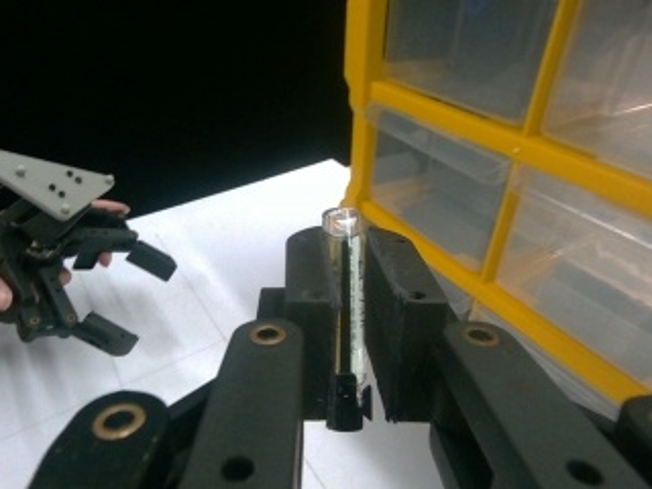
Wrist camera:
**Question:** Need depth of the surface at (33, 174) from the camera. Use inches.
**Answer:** Around 11.1 inches

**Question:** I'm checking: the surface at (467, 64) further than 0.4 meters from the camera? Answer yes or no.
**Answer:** No

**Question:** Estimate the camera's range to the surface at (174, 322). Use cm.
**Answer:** Around 40.7 centimeters

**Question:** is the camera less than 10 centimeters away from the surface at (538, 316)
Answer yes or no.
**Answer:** No

